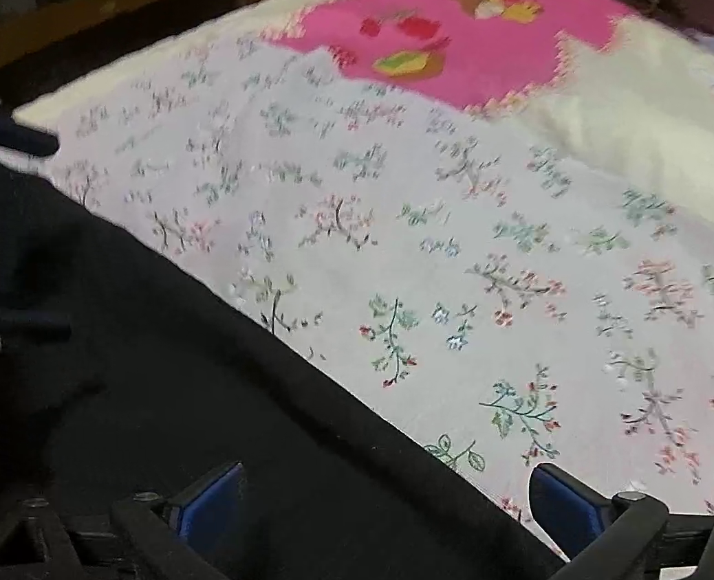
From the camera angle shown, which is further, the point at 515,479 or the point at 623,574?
the point at 515,479

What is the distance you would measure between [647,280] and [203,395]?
0.278 meters

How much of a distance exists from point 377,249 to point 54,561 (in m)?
0.254

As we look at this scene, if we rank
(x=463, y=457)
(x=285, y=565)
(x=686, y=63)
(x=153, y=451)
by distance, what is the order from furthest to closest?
(x=686, y=63) > (x=463, y=457) > (x=153, y=451) > (x=285, y=565)

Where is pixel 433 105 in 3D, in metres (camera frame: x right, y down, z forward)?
(0.064, -0.161, 0.417)

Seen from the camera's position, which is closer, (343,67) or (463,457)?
(463,457)

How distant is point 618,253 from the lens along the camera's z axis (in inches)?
12.28

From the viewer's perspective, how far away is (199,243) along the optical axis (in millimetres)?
296

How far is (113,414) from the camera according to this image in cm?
19.8

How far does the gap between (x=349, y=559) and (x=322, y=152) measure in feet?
0.910

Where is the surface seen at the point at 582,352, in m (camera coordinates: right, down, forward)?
(0.123, 0.033, 0.258)

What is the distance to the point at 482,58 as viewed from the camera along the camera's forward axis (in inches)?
19.23

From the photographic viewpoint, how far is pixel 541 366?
0.826 feet

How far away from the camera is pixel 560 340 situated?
0.863ft

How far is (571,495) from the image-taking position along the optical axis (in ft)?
0.328

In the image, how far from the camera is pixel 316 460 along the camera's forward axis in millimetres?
186

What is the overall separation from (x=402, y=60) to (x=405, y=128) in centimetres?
15.2
